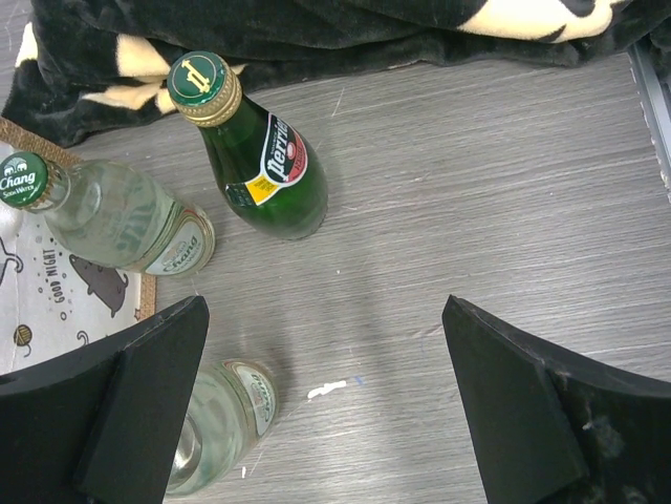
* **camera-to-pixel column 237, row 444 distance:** 0.225 m
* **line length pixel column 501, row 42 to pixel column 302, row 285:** 0.249 m
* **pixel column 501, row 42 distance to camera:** 0.322 m
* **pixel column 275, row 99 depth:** 0.363 m
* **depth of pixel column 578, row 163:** 0.320 m
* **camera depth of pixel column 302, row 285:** 0.335 m
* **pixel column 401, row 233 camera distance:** 0.331 m
